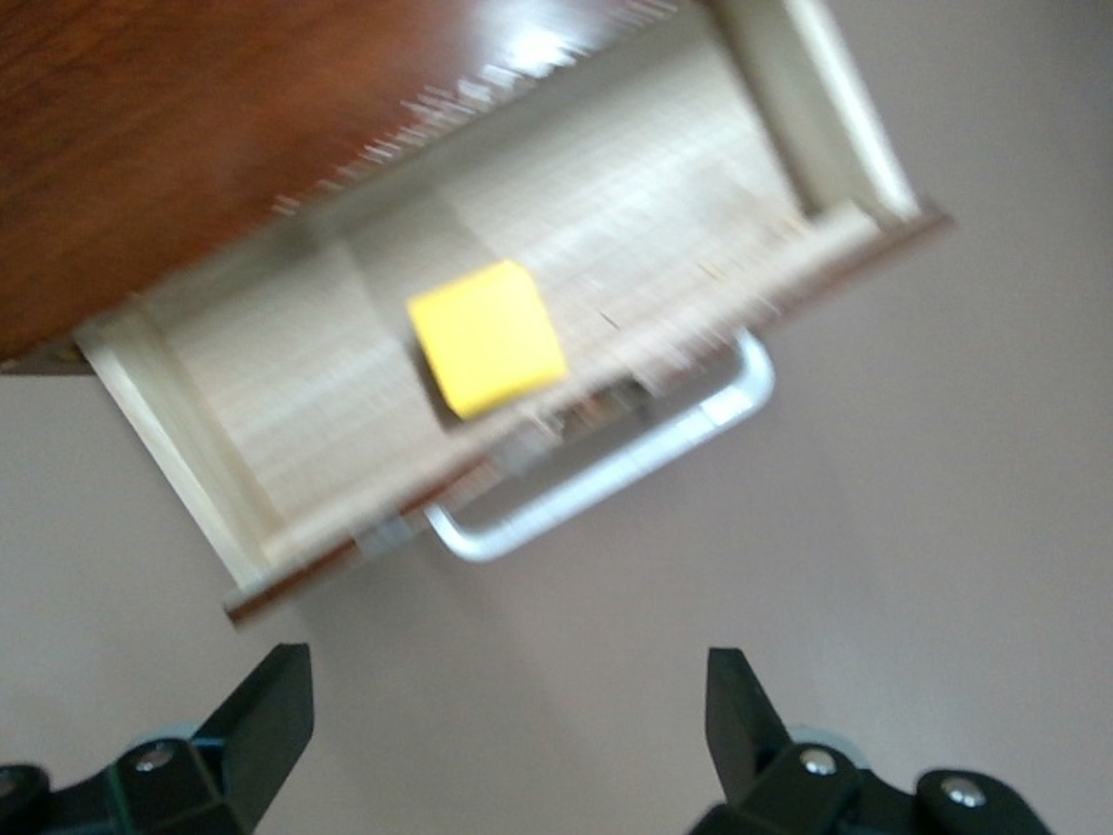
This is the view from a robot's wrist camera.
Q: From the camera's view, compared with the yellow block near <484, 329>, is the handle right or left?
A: Right
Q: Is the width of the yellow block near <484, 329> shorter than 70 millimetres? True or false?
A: True
